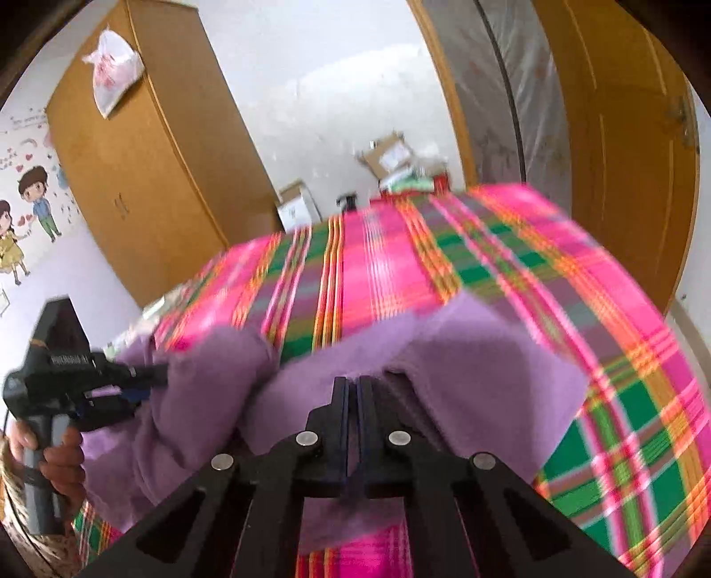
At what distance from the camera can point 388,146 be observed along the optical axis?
39.41 inches

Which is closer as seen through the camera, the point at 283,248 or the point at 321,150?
the point at 283,248

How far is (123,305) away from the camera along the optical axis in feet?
3.60

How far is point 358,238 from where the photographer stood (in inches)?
16.53

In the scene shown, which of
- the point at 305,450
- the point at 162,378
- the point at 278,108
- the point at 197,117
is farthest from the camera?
the point at 278,108

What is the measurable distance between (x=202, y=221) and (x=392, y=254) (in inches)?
31.74

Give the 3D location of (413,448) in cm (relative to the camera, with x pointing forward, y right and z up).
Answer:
(7.2, 1.8, -4.1)

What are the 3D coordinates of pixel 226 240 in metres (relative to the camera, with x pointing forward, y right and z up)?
(0.908, -0.466, 0.261)

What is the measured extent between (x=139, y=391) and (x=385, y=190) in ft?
3.56

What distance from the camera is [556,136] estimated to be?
105.3 cm

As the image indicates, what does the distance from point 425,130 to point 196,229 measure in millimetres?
1072

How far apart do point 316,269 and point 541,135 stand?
5.579 feet

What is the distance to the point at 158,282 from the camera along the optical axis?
104.9cm

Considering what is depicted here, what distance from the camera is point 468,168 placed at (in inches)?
43.43

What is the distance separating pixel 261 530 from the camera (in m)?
0.04

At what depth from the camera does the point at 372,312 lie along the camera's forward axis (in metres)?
0.28

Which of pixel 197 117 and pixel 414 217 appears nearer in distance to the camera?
pixel 414 217
